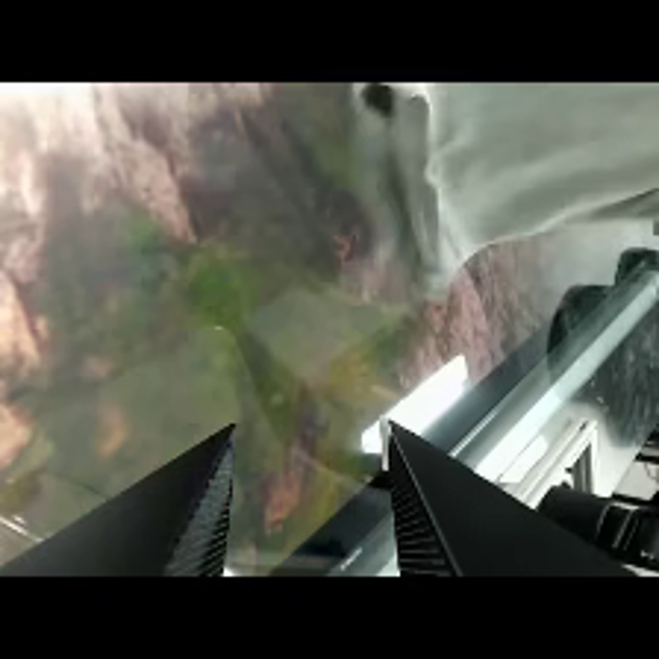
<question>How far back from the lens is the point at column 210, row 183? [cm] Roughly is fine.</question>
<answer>43</answer>
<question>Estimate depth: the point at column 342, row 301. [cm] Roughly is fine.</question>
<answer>55</answer>
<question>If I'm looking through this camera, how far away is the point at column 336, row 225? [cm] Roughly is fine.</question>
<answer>53</answer>
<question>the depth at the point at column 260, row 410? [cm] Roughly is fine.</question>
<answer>49</answer>
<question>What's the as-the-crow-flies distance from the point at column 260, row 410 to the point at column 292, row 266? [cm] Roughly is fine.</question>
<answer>10</answer>
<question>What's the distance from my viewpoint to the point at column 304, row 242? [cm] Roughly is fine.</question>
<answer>50</answer>
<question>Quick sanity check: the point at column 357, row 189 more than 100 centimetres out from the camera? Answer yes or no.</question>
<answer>no</answer>
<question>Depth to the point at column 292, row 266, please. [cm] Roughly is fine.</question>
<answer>50</answer>
